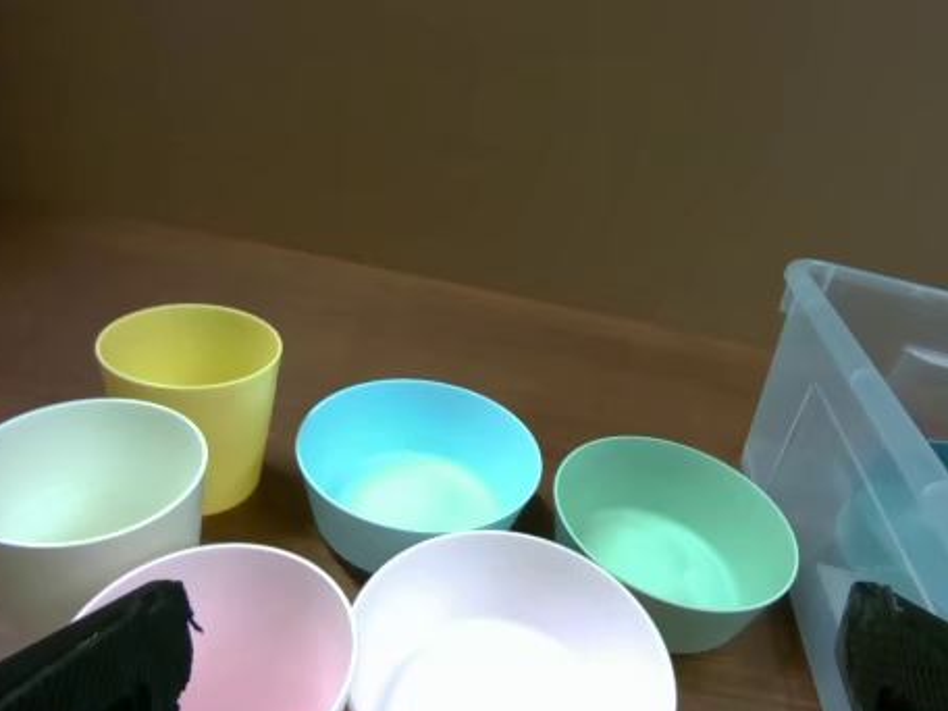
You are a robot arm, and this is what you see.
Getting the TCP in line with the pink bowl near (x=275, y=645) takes 3.1 in left and 4.1 in down.
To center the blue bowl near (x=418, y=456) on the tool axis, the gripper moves 2.3 in left and 5.5 in down.
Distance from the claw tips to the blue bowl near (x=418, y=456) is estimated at 11.8 in.
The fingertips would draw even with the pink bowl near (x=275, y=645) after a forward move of 3.4 in.
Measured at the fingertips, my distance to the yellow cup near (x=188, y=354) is 11.5 in.
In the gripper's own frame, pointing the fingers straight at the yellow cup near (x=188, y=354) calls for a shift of 6.5 in left and 2.6 in down.
